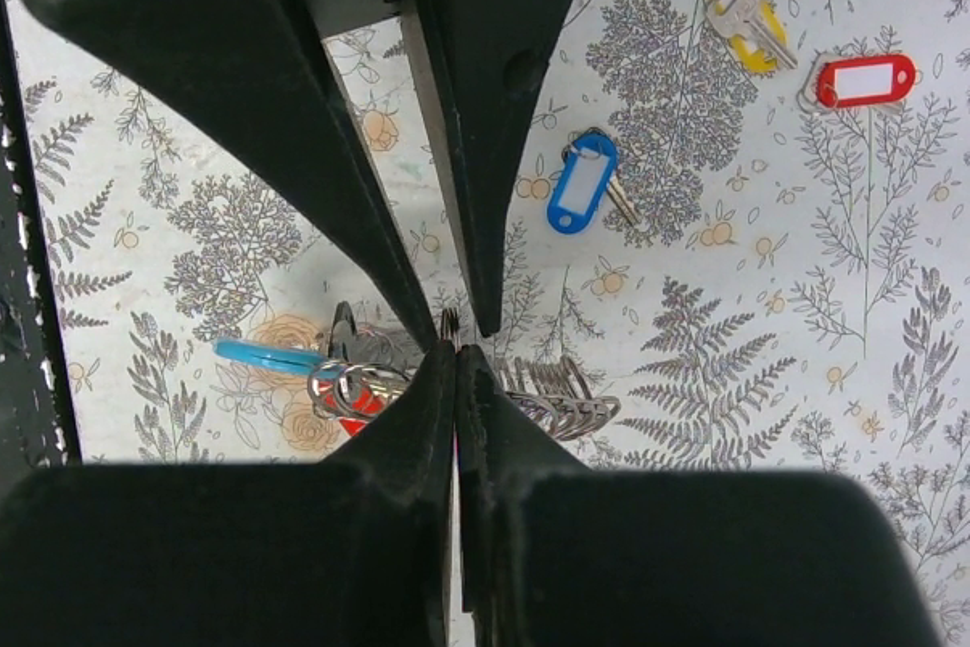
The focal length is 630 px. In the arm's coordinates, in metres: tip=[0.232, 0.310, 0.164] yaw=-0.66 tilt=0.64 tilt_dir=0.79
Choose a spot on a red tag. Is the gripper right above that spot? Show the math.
Red tag: pixel (882, 79)
Spot straight below the gripper: (431, 236)
Gap right in the image ~ 0.215 m
Gap up in the image ~ 0.073 m
Image right, in the arm's axes = (cos(yaw), sin(yaw)) = (cos(-0.66), sin(-0.66)) = (0.790, -0.613)
Image up, in the arm's axes = (-sin(yaw), cos(yaw)) = (0.613, 0.790)
Move = gap right * image right + gap up * image up = 0.215 * (0.790, -0.613) + 0.073 * (0.613, 0.790) = (0.215, -0.074) m
Goal = tip + move = (0.232, 0.310) + (0.215, -0.074) = (0.447, 0.236) m
Distance to move = sqrt(0.215**2 + (-0.074)**2) = 0.227 m
Lined up (within 0.02 m)? 0.227 >= 0.02, so no
